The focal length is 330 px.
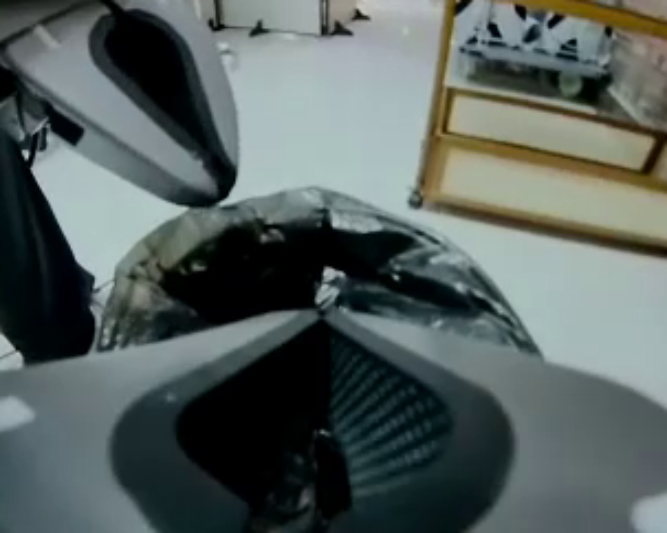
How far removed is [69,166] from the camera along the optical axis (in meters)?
0.823

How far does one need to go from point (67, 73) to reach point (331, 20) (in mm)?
2201

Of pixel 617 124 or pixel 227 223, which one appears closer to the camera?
pixel 227 223

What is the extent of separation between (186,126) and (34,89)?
0.064m

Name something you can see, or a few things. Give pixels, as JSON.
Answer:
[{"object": "black bag", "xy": [300, 507]}]

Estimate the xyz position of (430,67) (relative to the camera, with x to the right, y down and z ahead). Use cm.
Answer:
(48.7, -92.9, 136.5)

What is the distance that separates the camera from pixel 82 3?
8.7 cm

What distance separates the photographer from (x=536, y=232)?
0.670 m

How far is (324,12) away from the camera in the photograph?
1624 millimetres

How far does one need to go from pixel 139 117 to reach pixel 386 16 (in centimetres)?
300.4

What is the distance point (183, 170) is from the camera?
0.390 ft

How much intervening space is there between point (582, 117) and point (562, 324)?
1.760ft

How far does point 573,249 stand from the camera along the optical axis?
636 mm

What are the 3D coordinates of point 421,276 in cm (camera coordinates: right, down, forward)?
(6.5, 0.9, 25.2)

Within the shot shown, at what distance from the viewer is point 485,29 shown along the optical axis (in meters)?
1.008

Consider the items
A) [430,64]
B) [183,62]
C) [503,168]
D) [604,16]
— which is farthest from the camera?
[430,64]

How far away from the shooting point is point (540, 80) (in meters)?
1.307

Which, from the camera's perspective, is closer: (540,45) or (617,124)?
(617,124)
